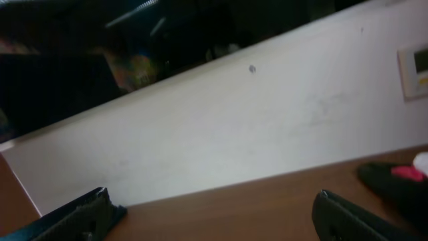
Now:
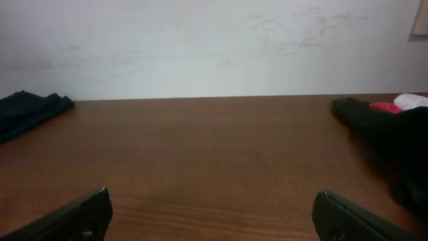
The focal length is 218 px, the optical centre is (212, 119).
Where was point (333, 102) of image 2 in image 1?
[357, 170]
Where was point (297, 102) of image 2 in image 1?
[324, 173]
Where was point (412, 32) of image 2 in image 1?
[405, 95]
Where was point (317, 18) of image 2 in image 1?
[317, 101]
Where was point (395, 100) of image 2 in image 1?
[414, 162]
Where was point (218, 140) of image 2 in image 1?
[260, 232]
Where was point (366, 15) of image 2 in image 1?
[357, 91]
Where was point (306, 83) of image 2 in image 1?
[327, 153]
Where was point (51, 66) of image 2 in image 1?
[105, 180]
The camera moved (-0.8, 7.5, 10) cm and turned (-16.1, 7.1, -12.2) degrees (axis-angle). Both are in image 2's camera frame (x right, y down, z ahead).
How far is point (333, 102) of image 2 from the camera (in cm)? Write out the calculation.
Same point in image 1: (357, 170)
Lens distortion: small
Without the rotation = (357, 170) rotated by (16.1, -7.1, 12.2) degrees = (310, 131)
Shift in y = 131 − 102 = 29 px
Pixels from centre = 131 − 119 = 12 px
Depth = (focal length × move down − pixels from centre × move ahead) / shift = (218 × 7.5 − 12 × 10) / 29 = (1635 − 120) / 29 = 1515 / 29 = 52.2 cm
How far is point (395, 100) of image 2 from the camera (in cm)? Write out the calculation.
Same point in image 1: (414, 162)
Lens distortion: small
Without the rotation = (414, 162) rotated by (16.1, -7.1, 12.2) degrees = (357, 133)
Shift in x = 357 − 395 = -38 px
Pixels from centre = 357 − 212 = 145 px
Depth = (focal length × move right − pixels from centre × move ahead) / shift = (218 × (-0.8) − 145 × 10) / (-38) = (-174.4 − 1450) / (-38) = -1624.4 / (-38) = 42.7 cm
